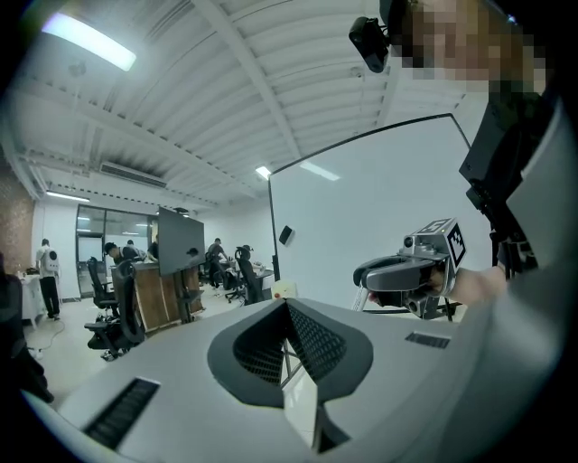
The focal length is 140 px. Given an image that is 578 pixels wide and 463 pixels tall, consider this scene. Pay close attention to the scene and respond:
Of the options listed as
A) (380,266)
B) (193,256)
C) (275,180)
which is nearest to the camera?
(380,266)

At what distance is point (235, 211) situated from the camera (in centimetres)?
439.7

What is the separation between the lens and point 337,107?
146.6cm

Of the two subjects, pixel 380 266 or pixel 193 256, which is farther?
pixel 193 256

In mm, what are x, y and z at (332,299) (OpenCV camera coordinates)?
(254, 390, 663)

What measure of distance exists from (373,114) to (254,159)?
2299mm

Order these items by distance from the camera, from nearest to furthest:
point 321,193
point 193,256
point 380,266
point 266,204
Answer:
point 380,266, point 321,193, point 193,256, point 266,204

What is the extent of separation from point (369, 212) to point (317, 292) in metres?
0.507

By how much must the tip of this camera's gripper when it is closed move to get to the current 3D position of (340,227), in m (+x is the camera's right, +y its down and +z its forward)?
(0.268, -0.054, 0.554)

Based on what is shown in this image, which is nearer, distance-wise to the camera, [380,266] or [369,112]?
[380,266]

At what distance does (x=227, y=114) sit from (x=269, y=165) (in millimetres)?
1557

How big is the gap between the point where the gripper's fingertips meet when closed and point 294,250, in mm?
702

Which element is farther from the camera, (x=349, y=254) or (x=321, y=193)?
(x=321, y=193)

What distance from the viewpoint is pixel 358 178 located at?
0.614m

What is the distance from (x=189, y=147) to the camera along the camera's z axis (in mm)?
1844

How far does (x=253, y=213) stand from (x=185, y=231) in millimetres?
2626

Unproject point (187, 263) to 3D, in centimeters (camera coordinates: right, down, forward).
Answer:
(-132.4, 48.8, 157.9)

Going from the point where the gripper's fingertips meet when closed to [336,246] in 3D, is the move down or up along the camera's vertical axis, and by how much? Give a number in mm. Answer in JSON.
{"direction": "down", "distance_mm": 43}

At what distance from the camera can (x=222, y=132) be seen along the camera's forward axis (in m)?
1.728

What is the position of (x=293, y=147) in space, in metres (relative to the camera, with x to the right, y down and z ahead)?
(0.127, -1.345, 2.108)

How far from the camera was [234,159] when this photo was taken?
2.485 metres

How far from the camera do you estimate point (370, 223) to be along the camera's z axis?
1.905 feet

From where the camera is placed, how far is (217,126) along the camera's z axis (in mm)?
1581

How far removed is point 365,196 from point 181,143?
8.688 feet

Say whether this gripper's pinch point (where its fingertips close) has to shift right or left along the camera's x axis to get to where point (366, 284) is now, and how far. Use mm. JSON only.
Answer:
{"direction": "right", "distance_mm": 95}

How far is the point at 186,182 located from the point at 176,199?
861mm

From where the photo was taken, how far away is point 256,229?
408.5cm
